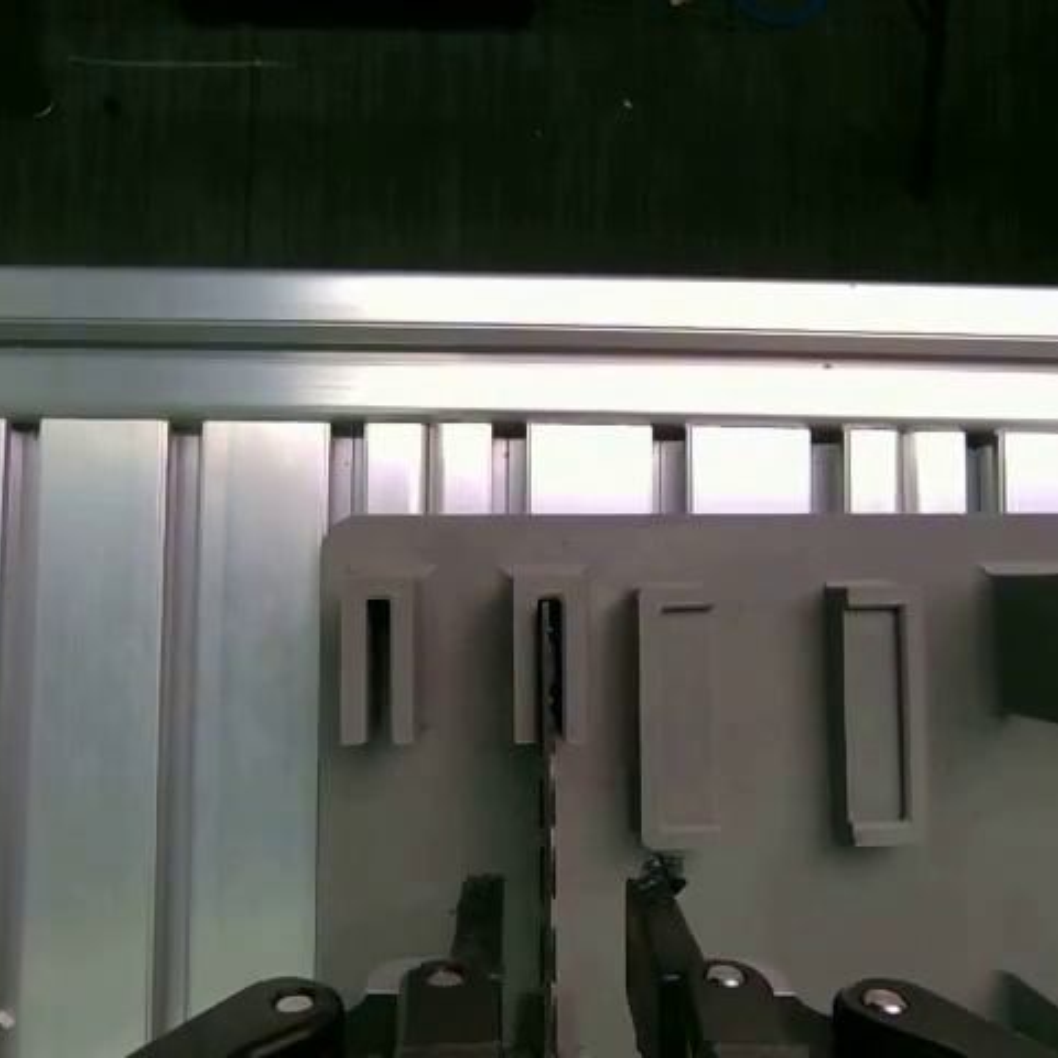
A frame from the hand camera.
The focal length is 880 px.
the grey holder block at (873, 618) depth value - 19.9 cm.
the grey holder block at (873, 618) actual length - 5.8 cm.
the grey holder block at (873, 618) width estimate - 2.0 cm.
